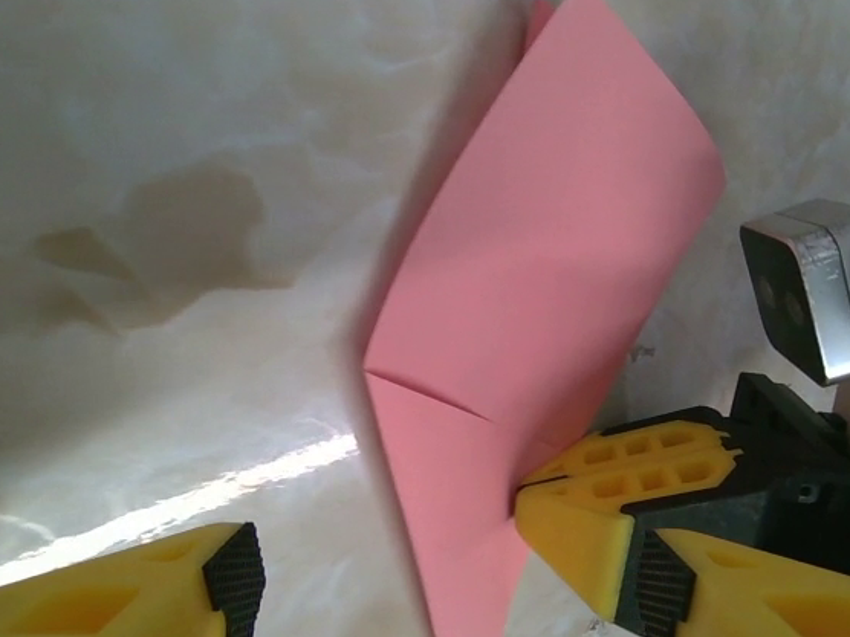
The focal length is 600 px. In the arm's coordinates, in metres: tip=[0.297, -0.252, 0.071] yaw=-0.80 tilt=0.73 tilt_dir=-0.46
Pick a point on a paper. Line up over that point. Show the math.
Paper: at (563, 220)
Where the gripper would land: (287, 442)
Offset right in the image ≈ 0.083 m
Offset up in the image ≈ 0.049 m
Image right, in the arm's axes = (cos(yaw), sin(yaw)) = (cos(-0.80), sin(-0.80)) = (0.697, -0.717)
Image up, in the arm's axes = (-sin(yaw), cos(yaw)) = (0.717, 0.697)
Move = offset right × image right + offset up × image up = 0.083 × (0.697, -0.717) + 0.049 × (0.717, 0.697) = (0.093, -0.025) m
Target = tip + move = (0.297, -0.252) + (0.093, -0.025) = (0.390, -0.277) m
Length of the move = √(0.093² + (-0.025)²) = 0.096 m
Lined up already (within 0.02 m)? 0.096 ≥ 0.02, so no
